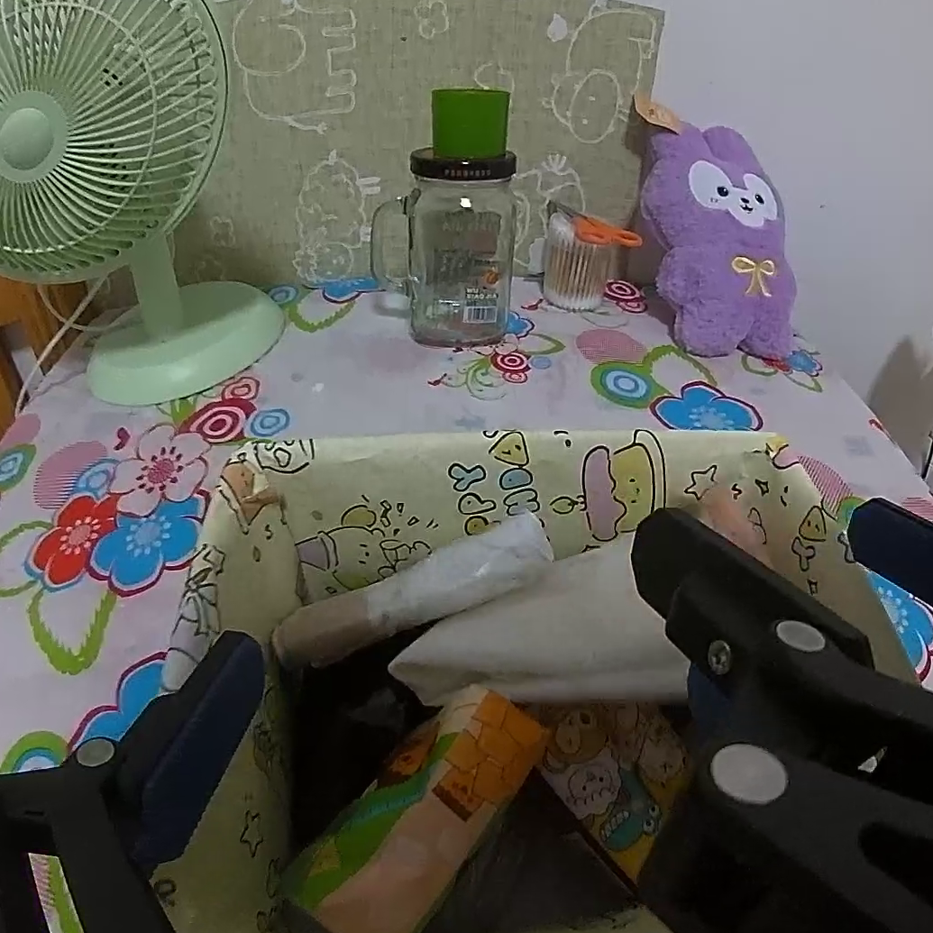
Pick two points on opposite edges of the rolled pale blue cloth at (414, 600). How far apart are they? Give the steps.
Physical size ≈ 2.0 cm
Edges: (401, 569), (424, 623)
Size in the image = √((424 - 401)² + (623 - 569)²) = 59 px
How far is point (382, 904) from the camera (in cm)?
8.8
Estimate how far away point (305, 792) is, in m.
0.153
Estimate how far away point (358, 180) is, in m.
0.437
